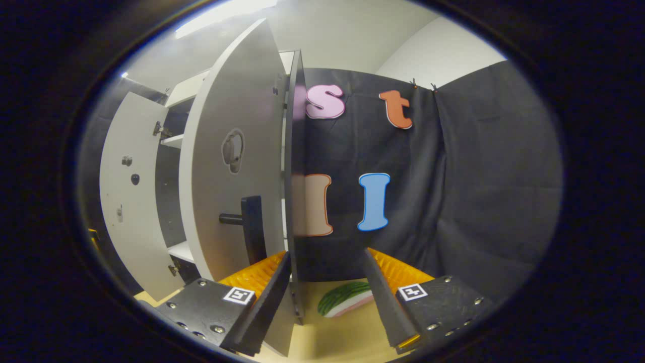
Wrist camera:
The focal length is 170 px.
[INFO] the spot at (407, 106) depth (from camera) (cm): 72.6
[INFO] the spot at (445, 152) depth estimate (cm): 71.4
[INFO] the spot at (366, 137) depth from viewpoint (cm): 70.4
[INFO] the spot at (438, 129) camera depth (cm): 71.6
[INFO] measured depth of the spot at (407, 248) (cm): 73.5
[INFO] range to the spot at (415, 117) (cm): 72.8
